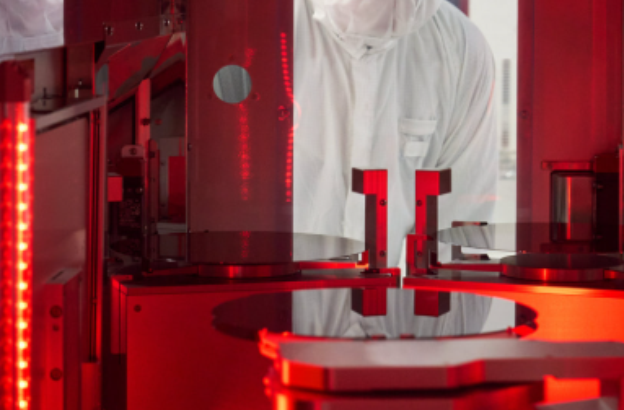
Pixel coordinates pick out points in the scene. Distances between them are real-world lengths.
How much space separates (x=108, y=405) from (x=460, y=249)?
102cm

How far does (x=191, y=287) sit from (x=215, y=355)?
169 millimetres

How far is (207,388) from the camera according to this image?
3.18 m

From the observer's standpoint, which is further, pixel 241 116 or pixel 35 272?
pixel 241 116

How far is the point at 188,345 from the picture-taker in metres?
3.18

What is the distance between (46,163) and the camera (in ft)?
6.84

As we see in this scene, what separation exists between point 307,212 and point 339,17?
59 cm

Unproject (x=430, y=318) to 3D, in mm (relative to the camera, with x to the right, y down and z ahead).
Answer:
(211, 200, 2403)

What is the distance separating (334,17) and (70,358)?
2033mm

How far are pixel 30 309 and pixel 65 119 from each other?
40cm

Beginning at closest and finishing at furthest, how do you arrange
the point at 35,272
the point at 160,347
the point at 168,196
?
1. the point at 35,272
2. the point at 160,347
3. the point at 168,196

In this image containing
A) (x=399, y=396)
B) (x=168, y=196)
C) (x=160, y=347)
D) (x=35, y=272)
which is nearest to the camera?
(x=399, y=396)

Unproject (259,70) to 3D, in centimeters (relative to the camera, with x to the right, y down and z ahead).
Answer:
(-15, -40, 402)

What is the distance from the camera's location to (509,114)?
3.98m

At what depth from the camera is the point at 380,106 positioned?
13.3ft

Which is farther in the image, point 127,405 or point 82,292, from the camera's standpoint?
point 127,405

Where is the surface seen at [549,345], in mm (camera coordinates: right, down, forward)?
(293, 174, 1666)

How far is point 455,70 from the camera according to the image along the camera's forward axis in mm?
4014

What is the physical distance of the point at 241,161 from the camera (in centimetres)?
403

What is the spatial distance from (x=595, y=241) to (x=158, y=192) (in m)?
1.21

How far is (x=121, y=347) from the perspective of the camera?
10.5 ft

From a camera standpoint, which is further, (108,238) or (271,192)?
(271,192)

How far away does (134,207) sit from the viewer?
3564 mm
